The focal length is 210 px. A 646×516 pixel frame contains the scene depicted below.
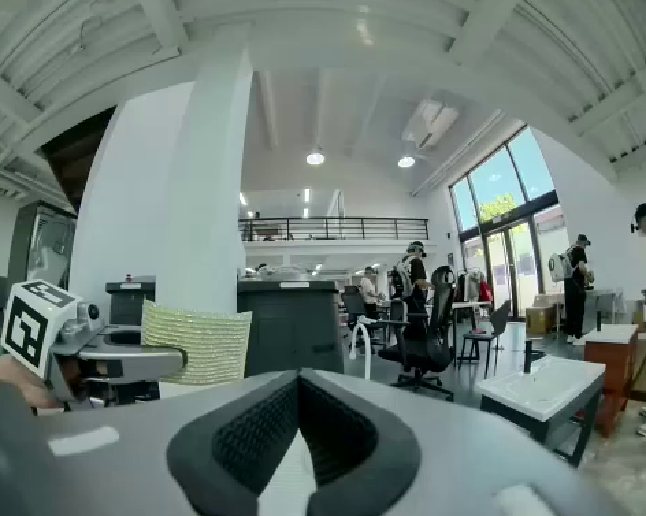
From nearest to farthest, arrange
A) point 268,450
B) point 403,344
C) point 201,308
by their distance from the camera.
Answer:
point 268,450
point 201,308
point 403,344

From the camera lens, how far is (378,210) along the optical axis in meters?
6.44

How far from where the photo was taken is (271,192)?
19.879 ft

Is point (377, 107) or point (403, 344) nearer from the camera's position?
point (403, 344)

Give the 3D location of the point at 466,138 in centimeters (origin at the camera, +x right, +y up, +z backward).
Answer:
(346.1, 285.1, -415.6)

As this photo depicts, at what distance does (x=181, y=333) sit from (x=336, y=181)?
258.11 inches

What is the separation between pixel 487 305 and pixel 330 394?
5.99 metres

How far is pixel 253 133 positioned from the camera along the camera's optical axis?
522.8 cm

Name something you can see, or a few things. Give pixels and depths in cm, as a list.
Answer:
- scrubber [197, 346]: 18.0 cm

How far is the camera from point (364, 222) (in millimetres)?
6378

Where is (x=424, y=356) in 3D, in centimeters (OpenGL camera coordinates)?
(80.6, -75.0, -144.0)

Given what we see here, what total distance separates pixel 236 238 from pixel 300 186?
5.63 m

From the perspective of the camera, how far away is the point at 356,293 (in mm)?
3590

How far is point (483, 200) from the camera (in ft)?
15.34

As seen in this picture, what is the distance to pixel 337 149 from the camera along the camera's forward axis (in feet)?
19.78

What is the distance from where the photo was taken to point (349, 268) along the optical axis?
249.86 inches

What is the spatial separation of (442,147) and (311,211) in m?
4.19
